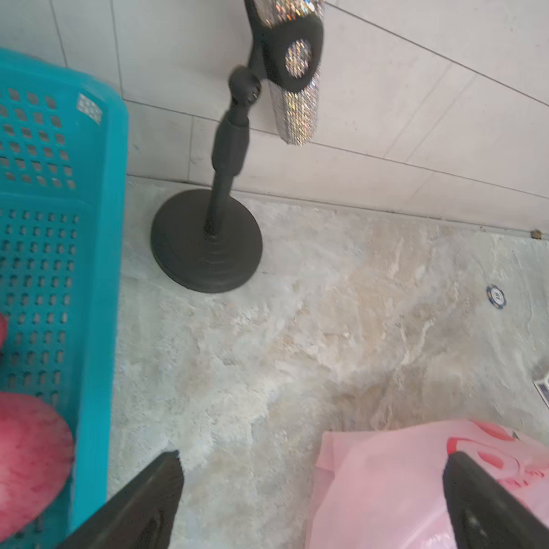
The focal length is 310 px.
How much lateral travel brings the tool tip in line with the basket near (112, 189)? -> 134 mm to the left.
Moving forward 200 mm along where it's aimed, does the hand stay short of the basket near (112, 189)? (yes/no) -> No.
Based on the hand-eye camera, up or down to aim at the basket near (112, 189)? -> Up.
